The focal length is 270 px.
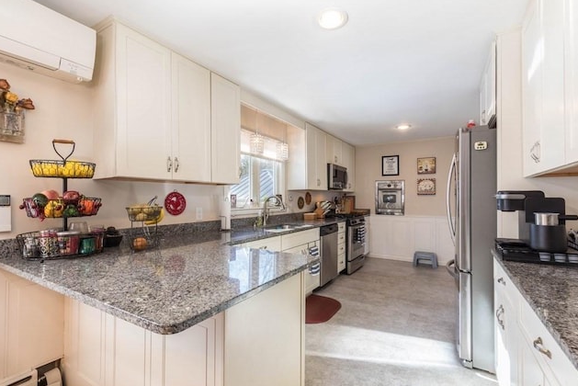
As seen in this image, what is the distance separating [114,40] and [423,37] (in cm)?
199

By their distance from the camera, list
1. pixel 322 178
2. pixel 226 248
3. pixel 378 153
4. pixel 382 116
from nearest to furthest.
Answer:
pixel 226 248 → pixel 382 116 → pixel 322 178 → pixel 378 153

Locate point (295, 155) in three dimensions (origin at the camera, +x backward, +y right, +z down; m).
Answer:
(-3.92, 0.09, -0.54)

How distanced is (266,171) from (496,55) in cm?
264

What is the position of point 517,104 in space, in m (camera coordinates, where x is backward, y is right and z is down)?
(-1.75, 1.48, -0.57)

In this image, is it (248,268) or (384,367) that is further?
(384,367)

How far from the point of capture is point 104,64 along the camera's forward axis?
174 centimetres

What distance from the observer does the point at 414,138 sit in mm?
5009

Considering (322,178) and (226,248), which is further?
(322,178)

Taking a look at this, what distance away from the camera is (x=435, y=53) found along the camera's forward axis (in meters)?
2.05

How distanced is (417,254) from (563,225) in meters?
3.77

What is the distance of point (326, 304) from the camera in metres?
3.11

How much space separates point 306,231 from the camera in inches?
127

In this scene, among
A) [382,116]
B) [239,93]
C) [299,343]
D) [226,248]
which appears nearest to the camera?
[299,343]

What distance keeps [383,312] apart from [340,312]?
0.46 m

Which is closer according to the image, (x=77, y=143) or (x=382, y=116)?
(x=77, y=143)

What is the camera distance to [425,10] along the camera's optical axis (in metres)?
1.58

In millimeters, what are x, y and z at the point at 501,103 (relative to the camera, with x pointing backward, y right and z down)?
(-1797, 1407, -594)

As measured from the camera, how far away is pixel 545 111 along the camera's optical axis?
1306mm

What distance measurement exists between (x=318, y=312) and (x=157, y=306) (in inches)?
95.9

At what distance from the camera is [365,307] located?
3.02 meters

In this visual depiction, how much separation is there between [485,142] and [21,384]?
126 inches

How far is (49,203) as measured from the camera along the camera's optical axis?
1381mm
